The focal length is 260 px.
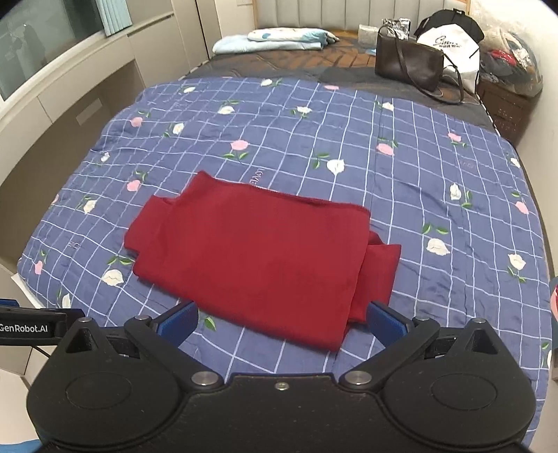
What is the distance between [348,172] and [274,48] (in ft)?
3.548

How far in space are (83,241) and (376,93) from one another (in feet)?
3.498

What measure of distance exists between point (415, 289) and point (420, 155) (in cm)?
37.0

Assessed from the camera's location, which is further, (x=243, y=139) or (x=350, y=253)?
(x=243, y=139)

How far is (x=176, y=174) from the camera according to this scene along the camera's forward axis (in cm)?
62.7

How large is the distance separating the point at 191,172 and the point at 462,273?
661 mm

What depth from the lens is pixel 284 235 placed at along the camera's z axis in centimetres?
48.4

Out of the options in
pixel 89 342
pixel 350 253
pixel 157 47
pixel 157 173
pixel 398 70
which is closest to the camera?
pixel 89 342

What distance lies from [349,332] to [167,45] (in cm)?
198.3

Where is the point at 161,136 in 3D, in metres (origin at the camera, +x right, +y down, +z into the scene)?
(-0.386, -0.333, 0.727)

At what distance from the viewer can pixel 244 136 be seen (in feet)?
2.203

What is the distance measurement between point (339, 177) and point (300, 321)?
332mm

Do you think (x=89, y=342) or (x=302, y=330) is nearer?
(x=89, y=342)

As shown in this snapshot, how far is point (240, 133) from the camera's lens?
677 mm

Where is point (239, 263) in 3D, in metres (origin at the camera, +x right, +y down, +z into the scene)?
(-0.075, 0.040, 0.460)

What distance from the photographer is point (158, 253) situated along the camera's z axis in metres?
0.467

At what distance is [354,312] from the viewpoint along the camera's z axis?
1.244 feet

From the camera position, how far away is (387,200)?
52.3cm

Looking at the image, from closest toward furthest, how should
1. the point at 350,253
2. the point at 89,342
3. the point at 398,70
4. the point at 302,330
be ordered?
the point at 89,342 → the point at 302,330 → the point at 350,253 → the point at 398,70

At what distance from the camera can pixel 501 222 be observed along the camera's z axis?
0.458m

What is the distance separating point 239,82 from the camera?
83.9cm

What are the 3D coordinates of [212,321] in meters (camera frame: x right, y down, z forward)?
(-0.116, 0.135, 0.414)

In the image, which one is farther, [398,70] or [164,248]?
[398,70]
